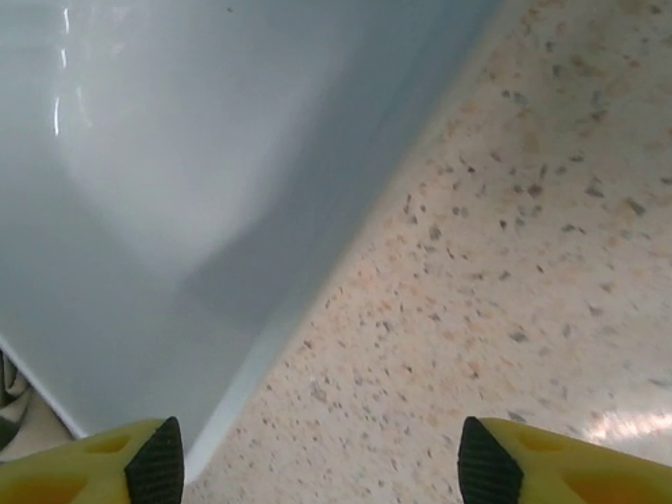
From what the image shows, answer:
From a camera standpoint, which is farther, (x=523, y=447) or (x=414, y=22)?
(x=414, y=22)

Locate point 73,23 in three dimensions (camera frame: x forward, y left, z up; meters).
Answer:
(0.182, 0.093, 0.081)

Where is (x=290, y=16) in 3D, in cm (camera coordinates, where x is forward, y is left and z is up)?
(14.1, 1.2, 6.3)

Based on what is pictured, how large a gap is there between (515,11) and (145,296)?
0.165 m

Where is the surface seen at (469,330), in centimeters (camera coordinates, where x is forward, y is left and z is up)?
(15.0, -3.7, -2.2)

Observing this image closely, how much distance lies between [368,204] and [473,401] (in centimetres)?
6.7

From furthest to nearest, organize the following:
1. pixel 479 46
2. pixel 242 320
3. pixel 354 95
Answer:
1. pixel 242 320
2. pixel 354 95
3. pixel 479 46

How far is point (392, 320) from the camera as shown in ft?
0.539

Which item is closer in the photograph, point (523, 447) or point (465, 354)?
point (523, 447)

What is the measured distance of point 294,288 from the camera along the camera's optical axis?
0.580ft

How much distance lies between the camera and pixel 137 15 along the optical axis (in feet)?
0.562

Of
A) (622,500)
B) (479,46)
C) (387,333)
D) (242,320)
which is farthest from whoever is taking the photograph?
(242,320)

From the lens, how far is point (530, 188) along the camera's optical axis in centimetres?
12.4

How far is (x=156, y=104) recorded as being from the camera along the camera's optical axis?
180 mm

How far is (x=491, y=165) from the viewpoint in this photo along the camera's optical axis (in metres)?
0.127

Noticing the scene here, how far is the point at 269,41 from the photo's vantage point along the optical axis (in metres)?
0.148

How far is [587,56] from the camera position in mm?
107

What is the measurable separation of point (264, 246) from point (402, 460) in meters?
0.088

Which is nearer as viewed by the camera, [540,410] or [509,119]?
[509,119]

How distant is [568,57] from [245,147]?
0.315 ft

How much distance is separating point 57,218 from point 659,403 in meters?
0.213

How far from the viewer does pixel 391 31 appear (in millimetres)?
128

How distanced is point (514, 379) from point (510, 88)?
0.078m
